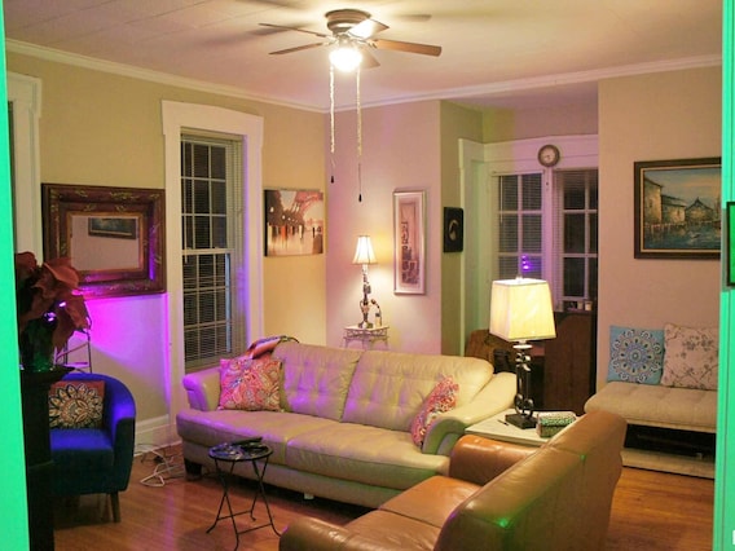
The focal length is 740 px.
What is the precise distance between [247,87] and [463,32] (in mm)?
2343

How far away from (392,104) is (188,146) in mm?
1927

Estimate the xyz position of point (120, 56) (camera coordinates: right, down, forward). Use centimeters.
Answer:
(-174, -154, 527)

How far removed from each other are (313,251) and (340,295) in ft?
1.67

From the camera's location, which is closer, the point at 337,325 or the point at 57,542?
the point at 57,542

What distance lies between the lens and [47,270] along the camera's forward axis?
2911 millimetres

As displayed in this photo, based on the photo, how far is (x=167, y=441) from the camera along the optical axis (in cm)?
593

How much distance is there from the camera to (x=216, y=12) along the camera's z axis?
4.20m

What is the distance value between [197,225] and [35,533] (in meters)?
3.62

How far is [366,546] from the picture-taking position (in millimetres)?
2715

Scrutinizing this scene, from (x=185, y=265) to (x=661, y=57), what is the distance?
4033 mm

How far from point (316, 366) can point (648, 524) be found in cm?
237

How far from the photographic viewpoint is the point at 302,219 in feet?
23.4

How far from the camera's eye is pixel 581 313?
620cm

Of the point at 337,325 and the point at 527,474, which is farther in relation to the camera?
the point at 337,325

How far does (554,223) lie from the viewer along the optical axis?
7138 millimetres

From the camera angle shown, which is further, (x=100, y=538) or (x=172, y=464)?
(x=172, y=464)

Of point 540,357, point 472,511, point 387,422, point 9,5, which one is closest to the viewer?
point 472,511

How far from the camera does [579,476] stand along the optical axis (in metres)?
2.69

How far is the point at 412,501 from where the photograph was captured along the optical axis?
3462 mm

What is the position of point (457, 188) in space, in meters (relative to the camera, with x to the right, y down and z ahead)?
(0.85, -0.82, 7.00)

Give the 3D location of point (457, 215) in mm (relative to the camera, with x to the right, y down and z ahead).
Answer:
(845, -565, 6978)

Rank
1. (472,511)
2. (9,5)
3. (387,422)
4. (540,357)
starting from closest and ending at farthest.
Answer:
(472,511), (9,5), (387,422), (540,357)
